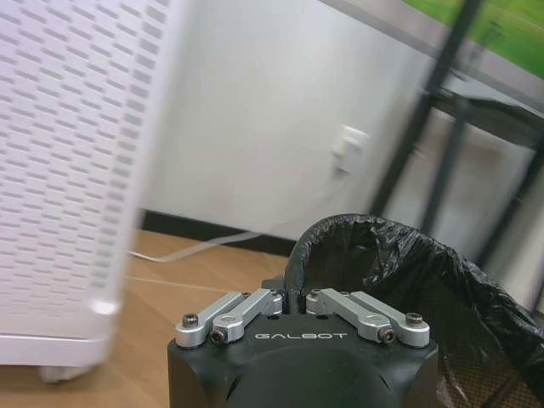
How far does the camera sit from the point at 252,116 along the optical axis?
0.861 metres

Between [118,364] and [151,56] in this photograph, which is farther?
[118,364]

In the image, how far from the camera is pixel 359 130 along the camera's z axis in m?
0.955

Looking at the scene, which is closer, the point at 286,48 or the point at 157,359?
the point at 157,359

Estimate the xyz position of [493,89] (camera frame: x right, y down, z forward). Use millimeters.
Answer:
(679, -372, 1023)

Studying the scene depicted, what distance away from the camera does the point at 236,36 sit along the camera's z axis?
30.67 inches

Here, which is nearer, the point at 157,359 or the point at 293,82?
the point at 157,359

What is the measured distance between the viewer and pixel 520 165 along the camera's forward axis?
1.174 metres

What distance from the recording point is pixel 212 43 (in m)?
0.772

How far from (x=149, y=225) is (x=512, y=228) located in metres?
1.162

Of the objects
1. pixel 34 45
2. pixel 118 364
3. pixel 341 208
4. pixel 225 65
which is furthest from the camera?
pixel 341 208

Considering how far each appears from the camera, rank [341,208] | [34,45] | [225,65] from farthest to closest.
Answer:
[341,208], [225,65], [34,45]

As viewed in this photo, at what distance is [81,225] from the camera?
1.113 feet

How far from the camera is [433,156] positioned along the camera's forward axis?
3.474 ft

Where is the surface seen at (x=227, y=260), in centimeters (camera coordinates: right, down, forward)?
(-12.5, 13.7, 90.2)

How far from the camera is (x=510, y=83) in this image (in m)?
1.031

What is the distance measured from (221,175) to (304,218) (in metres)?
0.289

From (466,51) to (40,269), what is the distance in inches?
44.01

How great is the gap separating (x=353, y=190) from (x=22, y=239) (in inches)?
33.84

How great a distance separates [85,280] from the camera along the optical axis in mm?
364

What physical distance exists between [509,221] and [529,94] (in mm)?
413

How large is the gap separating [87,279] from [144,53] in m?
0.244

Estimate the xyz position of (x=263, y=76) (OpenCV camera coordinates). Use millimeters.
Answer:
(-26, -332, 830)
